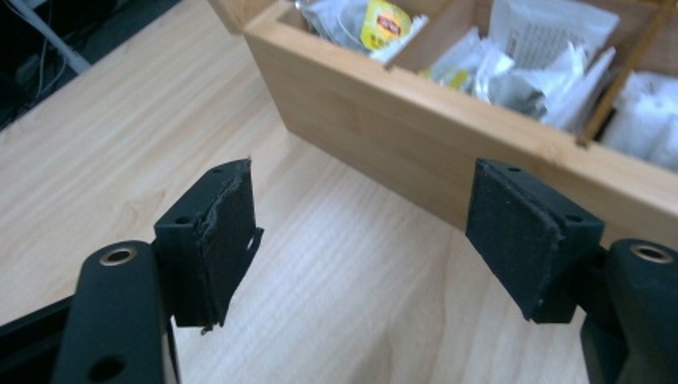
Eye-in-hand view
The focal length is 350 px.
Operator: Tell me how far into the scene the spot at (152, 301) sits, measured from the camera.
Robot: I'd estimate 0.06 m.
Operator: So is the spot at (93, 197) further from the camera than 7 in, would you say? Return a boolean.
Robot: True
